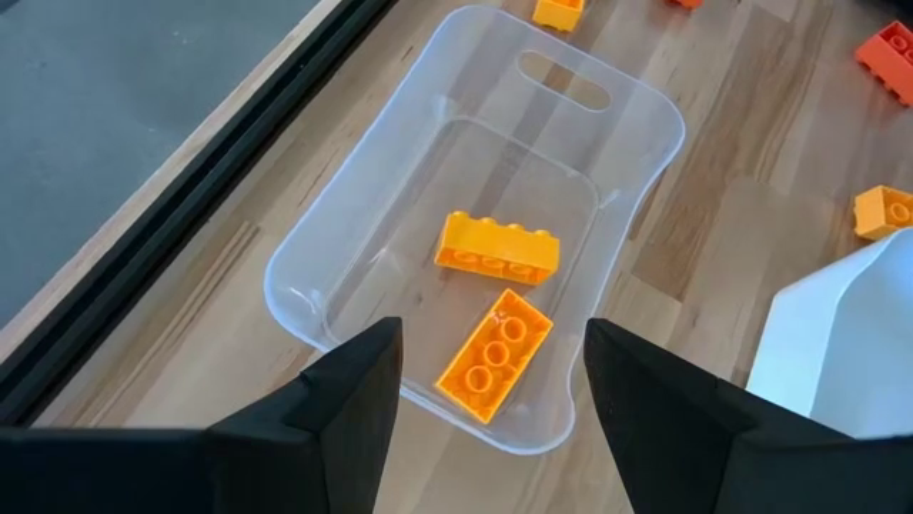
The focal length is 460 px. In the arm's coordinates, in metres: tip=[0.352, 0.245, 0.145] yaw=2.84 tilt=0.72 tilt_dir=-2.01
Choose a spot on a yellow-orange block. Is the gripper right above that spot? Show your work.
Yellow-orange block: pixel (490, 249)
Where the gripper would land: (450, 394)
Error right in the picture ≈ 0.020 m
Error up in the picture ≈ 0.076 m
Picture right, in the arm's axes = (cos(yaw), sin(yaw)) = (cos(2.84), sin(2.84)) = (-0.955, 0.297)
Picture up, in the arm's axes = (-sin(yaw), cos(yaw)) = (-0.297, -0.955)
Move = error right × picture right + error up × picture up = 0.020 × (-0.955, 0.297) + 0.076 × (-0.297, -0.955) = (-0.042, -0.067) m
Goal = tip + move = (0.352, 0.245) + (-0.042, -0.067) = (0.310, 0.178) m
Length of the move = √((-0.042)² + (-0.067)²) = 0.079 m
Lined up (within 0.02 m)? 0.079 ≥ 0.02, so no
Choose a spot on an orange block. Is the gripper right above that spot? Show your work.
Orange block: pixel (480, 377)
Where the gripper would land: (450, 394)
Error right in the picture ≈ 0.015 m
Error up in the picture ≈ 0.009 m
Picture right, in the arm's axes = (cos(yaw), sin(yaw)) = (cos(2.84), sin(2.84)) = (-0.955, 0.297)
Picture up, in the arm's axes = (-sin(yaw), cos(yaw)) = (-0.297, -0.955)
Move = error right × picture right + error up × picture up = 0.015 × (-0.955, 0.297) + 0.009 × (-0.297, -0.955) = (-0.017, -0.004) m
Goal = tip + move = (0.352, 0.245) + (-0.017, -0.004) = (0.335, 0.241) m
Length of the move = √((-0.017)² + (-0.004)²) = 0.017 m
Lined up (within 0.02 m)? 0.017 < 0.02, so yes
